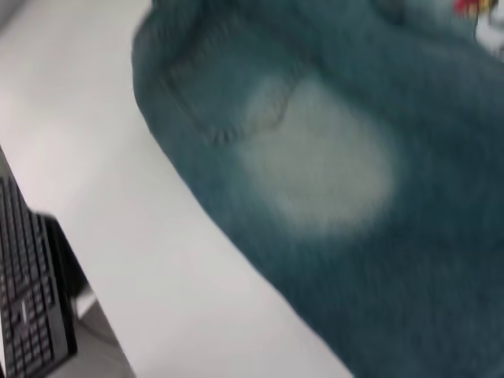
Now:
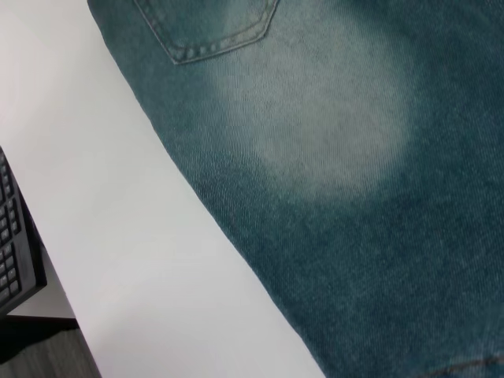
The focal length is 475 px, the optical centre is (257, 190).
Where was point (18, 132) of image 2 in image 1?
[76, 206]
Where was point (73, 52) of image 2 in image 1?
[123, 141]
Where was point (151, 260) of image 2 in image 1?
[193, 297]
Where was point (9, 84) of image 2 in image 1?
[67, 169]
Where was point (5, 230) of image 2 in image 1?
[40, 304]
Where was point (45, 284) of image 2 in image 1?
[75, 352]
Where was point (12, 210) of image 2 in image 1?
[47, 286]
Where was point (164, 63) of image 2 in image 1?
[199, 145]
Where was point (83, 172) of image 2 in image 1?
[133, 233]
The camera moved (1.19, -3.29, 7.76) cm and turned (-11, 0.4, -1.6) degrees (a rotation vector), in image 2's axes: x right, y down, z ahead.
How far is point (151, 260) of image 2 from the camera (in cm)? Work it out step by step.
In image 1: (193, 297)
Lens distortion: small
With the camera's turn undone = (193, 297) rotated by (11, -0.4, 1.6) degrees = (190, 202)
Disparity in y = 202 - 260 = -58 px
Pixels from centre = 202 - 190 = 12 px
Depth = (focal length · move down - pixels from centre · move ahead) / disparity = (475 · (-3.29) - 12 · 7.76) / (-58) = (-1562.75 - 93.12) / (-58) = -1655.87 / (-58) = 28.5 cm
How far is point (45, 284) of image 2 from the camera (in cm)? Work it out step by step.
In image 1: (75, 352)
Lens distortion: small
With the camera's turn undone = (75, 352) rotated by (11, -0.4, 1.6) degrees = (76, 251)
Disparity in y = 251 - 284 = -33 px
Pixels from centre = 251 - 190 = 61 px
Depth = (focal length · move down - pixels from centre · move ahead) / disparity = (475 · (-3.29) - 61 · 7.76) / (-33) = (-1562.75 - 473.36) / (-33) = -2036.11 / (-33) = 61.7 cm
